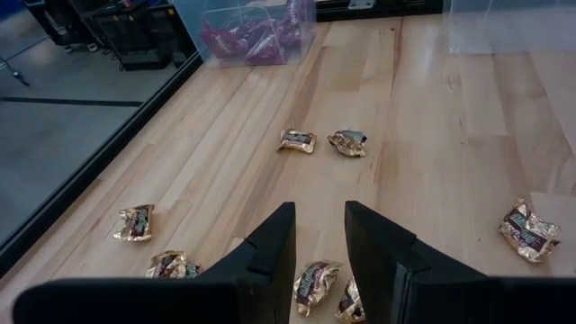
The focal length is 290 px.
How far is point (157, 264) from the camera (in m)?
0.274
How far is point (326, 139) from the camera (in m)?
0.379
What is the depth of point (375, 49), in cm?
51.4
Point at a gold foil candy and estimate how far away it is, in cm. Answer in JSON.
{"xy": [319, 275], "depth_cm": 23.9}
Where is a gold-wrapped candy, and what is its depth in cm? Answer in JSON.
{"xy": [531, 233], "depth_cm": 23.5}
